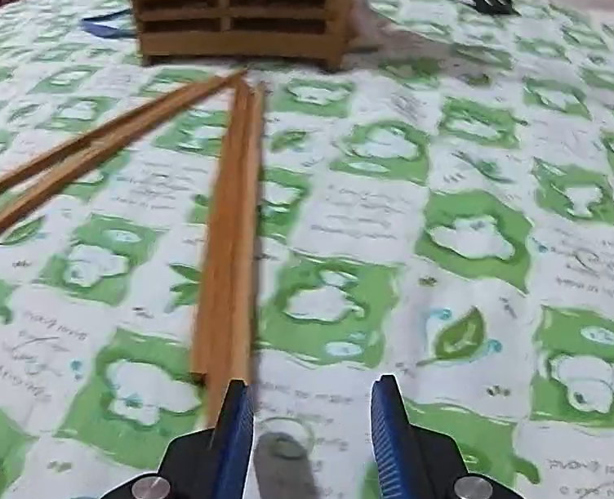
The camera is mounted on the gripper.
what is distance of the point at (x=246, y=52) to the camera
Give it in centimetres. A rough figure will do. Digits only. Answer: 31
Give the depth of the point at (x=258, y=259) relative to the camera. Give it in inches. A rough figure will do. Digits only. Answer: 7
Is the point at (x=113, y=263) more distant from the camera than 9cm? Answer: Yes
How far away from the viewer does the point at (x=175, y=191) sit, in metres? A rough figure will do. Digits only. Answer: 0.22
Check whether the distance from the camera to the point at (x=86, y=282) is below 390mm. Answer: Yes
